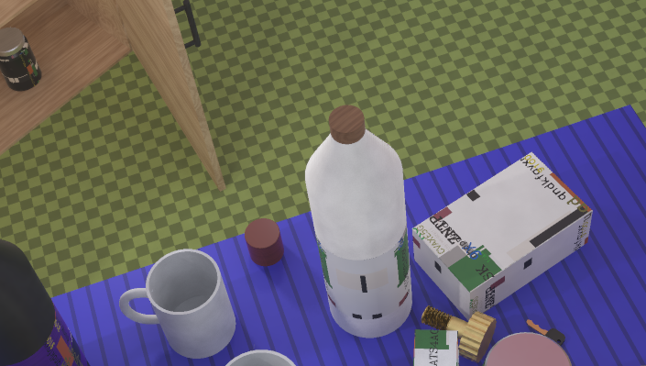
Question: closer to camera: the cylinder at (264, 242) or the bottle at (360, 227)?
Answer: bottle

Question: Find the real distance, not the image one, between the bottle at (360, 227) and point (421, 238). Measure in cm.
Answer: 17.6

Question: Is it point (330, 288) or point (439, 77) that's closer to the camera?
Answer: point (330, 288)

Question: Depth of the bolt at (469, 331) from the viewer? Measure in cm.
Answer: 113.6

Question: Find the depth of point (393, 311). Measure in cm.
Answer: 116.3

